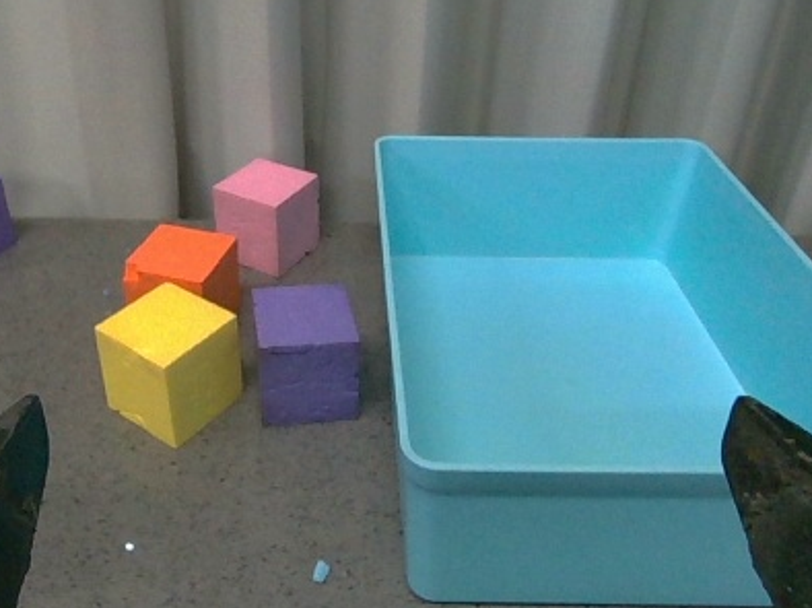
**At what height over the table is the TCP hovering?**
approximately 0.27 metres

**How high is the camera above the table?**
approximately 0.34 metres

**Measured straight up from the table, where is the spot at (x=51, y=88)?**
approximately 0.12 metres

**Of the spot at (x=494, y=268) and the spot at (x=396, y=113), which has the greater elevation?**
the spot at (x=396, y=113)

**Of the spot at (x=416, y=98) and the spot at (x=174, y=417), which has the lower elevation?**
the spot at (x=174, y=417)

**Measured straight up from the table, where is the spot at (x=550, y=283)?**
approximately 0.00 metres

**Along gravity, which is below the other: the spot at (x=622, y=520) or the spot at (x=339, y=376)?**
the spot at (x=339, y=376)

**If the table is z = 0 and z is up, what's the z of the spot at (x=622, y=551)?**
approximately 0.05 metres

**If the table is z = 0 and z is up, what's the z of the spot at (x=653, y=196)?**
approximately 0.06 metres

